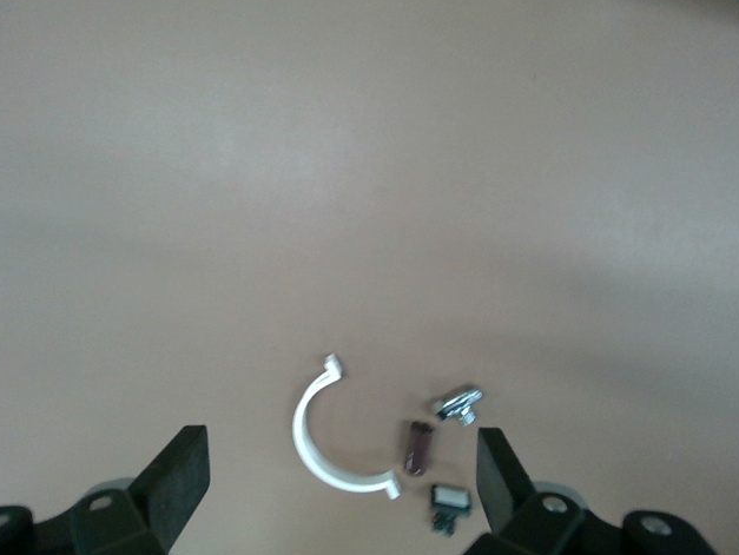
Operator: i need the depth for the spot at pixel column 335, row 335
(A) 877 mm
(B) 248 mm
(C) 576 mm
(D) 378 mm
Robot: (C)
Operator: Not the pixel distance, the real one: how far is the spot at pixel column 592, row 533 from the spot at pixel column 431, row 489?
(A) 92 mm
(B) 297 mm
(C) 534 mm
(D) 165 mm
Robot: (C)
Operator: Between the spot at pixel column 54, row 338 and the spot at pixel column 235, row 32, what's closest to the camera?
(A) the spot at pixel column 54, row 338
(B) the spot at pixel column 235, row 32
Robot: (B)
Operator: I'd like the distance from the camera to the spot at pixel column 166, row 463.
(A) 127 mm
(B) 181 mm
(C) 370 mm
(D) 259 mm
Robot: (A)
